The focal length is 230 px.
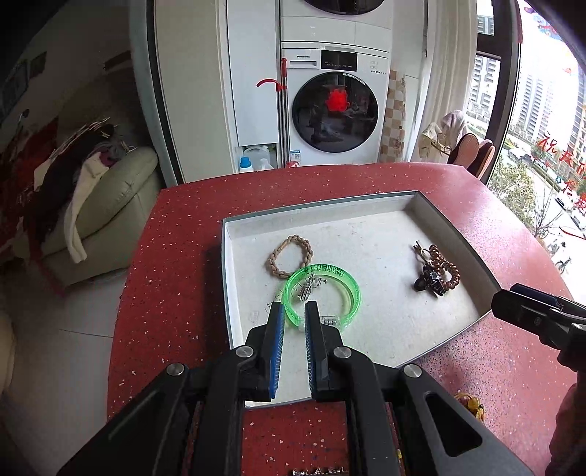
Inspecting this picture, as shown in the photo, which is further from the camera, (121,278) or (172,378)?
(121,278)

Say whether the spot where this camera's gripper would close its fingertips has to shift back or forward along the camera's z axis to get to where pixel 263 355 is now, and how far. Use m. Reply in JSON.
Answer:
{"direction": "back", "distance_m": 0.053}

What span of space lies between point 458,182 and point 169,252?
1.929ft

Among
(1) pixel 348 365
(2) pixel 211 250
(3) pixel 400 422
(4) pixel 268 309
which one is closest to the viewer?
(3) pixel 400 422

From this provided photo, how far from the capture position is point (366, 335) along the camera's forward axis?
0.631 feet

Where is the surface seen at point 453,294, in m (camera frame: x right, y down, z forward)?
(0.187, 0.052, 0.217)

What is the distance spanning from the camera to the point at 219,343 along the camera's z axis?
0.194 metres

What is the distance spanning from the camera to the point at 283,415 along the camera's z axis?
0.149m

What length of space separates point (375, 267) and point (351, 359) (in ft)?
0.620

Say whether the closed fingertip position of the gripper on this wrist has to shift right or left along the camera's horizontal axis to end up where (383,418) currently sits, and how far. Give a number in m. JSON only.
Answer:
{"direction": "right", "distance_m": 0.025}

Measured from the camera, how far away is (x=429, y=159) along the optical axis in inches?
36.64

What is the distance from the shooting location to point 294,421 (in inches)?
5.71

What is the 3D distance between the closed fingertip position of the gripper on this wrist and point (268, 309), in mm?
91

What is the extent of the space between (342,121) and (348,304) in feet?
3.908

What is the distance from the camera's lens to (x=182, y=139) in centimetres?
80.8

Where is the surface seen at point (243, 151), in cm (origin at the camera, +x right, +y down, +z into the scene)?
(-30.7, -58.0, 121.5)

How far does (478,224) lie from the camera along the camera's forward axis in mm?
309

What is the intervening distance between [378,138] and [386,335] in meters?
1.329

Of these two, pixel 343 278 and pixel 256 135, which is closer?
pixel 343 278

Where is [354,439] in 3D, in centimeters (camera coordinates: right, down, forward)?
(1.6, 5.0, 4.3)

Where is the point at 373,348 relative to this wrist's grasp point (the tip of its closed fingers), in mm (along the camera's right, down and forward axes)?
(72, 55, 53)

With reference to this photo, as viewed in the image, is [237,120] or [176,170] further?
[237,120]

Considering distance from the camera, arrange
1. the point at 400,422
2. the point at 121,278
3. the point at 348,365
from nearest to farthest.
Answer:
the point at 400,422
the point at 348,365
the point at 121,278

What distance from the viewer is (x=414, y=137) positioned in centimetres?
127.3

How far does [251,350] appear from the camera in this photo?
7.9cm

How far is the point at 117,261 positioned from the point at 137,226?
0.220 m
